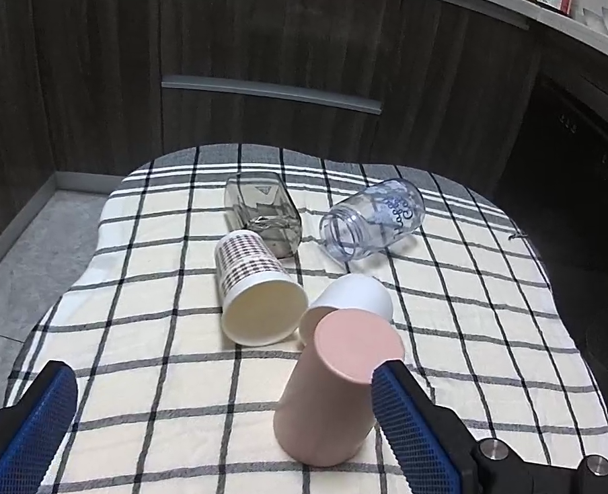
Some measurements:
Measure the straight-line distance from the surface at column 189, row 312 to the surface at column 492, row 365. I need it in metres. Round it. 0.31
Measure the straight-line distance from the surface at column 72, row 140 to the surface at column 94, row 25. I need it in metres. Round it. 0.39
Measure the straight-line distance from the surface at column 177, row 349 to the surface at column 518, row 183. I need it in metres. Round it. 1.05
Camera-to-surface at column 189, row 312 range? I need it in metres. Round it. 0.37
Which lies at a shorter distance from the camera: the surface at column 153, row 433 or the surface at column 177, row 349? surface at column 153, row 433
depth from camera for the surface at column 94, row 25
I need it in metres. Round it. 0.89
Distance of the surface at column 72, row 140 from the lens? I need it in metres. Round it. 1.12
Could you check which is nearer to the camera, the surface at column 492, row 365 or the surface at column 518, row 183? surface at column 492, row 365
